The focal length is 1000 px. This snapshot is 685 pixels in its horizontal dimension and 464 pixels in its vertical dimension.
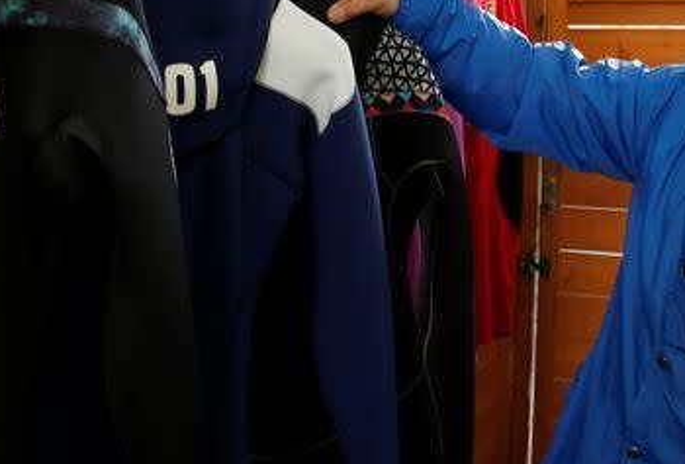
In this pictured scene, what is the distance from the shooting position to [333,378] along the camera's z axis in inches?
44.7

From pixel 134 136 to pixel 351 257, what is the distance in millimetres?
365

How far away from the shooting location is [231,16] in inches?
41.4

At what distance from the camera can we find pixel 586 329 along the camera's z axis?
123 inches

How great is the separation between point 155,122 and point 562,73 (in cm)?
84

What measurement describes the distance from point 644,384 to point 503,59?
1.66 ft

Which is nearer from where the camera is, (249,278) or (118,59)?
(118,59)

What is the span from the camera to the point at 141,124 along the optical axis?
826mm

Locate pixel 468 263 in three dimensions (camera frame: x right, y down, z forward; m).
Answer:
(0.21, 0.05, 1.68)

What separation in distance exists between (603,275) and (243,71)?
2236 millimetres

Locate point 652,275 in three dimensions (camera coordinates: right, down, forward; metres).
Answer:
(0.42, 0.06, 1.35)

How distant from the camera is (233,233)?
108 cm

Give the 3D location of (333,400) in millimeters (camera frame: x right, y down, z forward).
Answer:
(-10, 191, 1143)

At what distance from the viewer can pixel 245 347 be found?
112cm

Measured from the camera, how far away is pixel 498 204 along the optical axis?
2543 mm

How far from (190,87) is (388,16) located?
45 centimetres

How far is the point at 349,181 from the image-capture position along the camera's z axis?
1.10m

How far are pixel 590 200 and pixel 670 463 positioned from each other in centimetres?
181

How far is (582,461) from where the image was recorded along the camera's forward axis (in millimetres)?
1446
